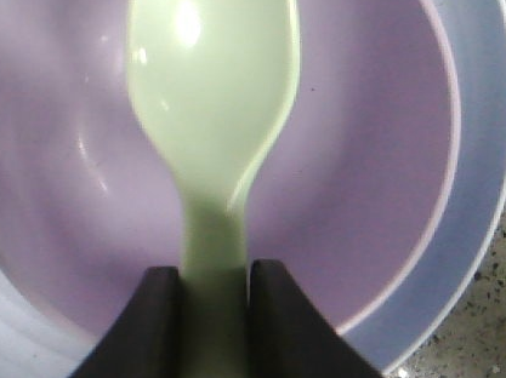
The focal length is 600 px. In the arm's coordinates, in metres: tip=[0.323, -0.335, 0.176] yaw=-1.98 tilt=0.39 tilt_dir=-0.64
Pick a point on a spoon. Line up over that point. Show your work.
Spoon: at (212, 15)
Going straight down, the gripper lands at: (212, 301)
Error right in the picture ~ -0.002 m
Error up in the picture ~ 0.056 m
Picture right, in the arm's axes = (cos(yaw), sin(yaw)) = (cos(-1.98), sin(-1.98)) = (-0.398, -0.917)
Picture up, in the arm's axes = (-sin(yaw), cos(yaw)) = (0.917, -0.398)
Move = error right * picture right + error up * picture up = -0.002 * (-0.398, -0.917) + 0.056 * (0.917, -0.398) = (0.052, -0.020) m
New position = tip + move = (0.323, -0.335) + (0.052, -0.020) = (0.375, -0.355) m
Distance to move = sqrt(0.052**2 + (-0.020)**2) = 0.056 m
Lined up already (within 0.02 m)? 0.056 >= 0.02, so no
